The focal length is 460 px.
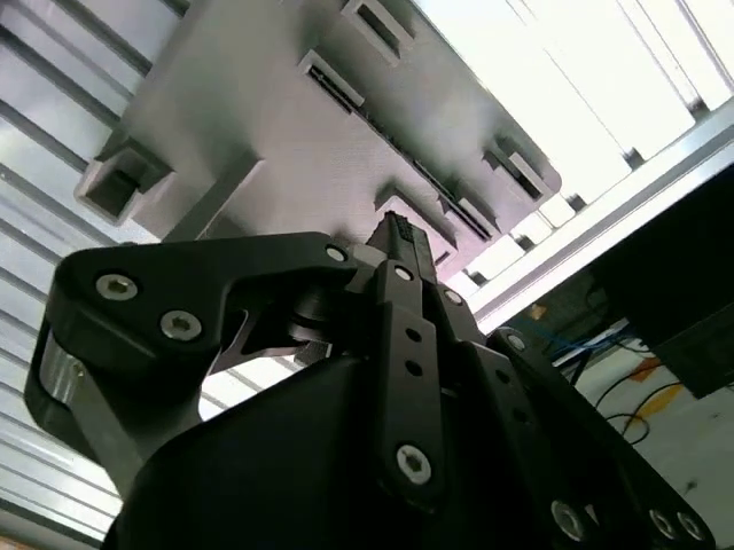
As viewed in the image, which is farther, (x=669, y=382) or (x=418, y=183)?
(x=669, y=382)

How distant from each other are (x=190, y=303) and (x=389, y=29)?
0.591 feet

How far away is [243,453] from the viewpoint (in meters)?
0.063

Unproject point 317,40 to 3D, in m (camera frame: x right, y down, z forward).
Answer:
(-0.025, -0.120, 0.235)

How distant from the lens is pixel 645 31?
23.2cm

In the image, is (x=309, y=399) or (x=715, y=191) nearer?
(x=309, y=399)

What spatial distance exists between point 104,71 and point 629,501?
30.2 cm

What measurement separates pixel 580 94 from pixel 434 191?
9.6 centimetres

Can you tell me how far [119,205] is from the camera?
25.8 centimetres

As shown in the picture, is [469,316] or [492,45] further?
[492,45]

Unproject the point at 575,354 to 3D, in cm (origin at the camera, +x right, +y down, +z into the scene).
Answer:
(51.5, 20.5, 111.0)

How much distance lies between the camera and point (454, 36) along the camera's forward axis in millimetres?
235

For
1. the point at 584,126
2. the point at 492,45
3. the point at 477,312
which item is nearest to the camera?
the point at 492,45

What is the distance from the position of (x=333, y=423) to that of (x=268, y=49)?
221 millimetres

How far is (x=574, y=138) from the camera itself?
0.857 feet

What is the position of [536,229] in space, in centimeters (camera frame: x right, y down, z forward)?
(11.0, -2.7, 29.4)

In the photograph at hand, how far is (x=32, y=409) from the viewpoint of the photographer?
0.284ft

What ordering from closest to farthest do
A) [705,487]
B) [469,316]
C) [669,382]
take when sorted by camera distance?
[469,316] < [669,382] < [705,487]

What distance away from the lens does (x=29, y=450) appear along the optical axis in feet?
1.431

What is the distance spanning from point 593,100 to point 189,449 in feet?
0.885

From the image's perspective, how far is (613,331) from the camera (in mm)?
1063

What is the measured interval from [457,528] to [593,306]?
4.569 ft

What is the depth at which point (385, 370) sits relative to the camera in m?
0.082
